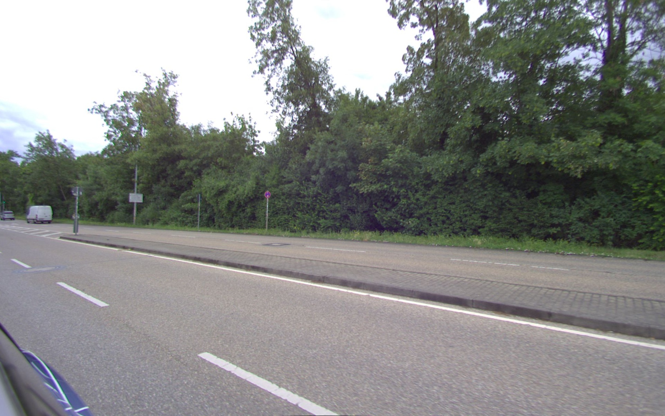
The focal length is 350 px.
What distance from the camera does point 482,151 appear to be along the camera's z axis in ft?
51.5

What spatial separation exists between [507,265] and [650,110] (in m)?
8.82

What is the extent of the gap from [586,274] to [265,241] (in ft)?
42.9

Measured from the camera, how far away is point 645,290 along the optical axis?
20.3 feet

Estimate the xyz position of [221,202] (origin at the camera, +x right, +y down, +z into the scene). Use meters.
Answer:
(-7.84, -0.34, 25.57)

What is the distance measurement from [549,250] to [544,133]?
428cm

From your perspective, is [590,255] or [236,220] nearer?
[590,255]

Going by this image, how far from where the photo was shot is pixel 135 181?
36.8 meters

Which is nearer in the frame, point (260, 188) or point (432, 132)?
point (432, 132)

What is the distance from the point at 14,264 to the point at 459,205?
15.8m

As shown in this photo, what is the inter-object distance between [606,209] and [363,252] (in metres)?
8.41

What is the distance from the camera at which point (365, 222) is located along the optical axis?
18.3 metres

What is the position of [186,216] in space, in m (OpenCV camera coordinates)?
(-13.13, 0.85, 32.15)

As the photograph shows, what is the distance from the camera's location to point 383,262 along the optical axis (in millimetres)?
9846

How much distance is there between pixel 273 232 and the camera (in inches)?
855

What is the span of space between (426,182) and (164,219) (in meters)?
26.2

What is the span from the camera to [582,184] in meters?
14.6

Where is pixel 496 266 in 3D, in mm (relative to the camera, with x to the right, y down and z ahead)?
(4390, 1502, 8965)

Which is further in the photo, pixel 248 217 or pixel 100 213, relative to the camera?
pixel 100 213

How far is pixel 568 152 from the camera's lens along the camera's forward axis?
11.1 m

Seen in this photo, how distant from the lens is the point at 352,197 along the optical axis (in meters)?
19.3

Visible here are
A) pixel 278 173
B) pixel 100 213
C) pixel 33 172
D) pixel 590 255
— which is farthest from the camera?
pixel 33 172

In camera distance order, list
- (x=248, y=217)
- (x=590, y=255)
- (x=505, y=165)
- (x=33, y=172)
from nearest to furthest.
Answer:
(x=590, y=255), (x=505, y=165), (x=248, y=217), (x=33, y=172)
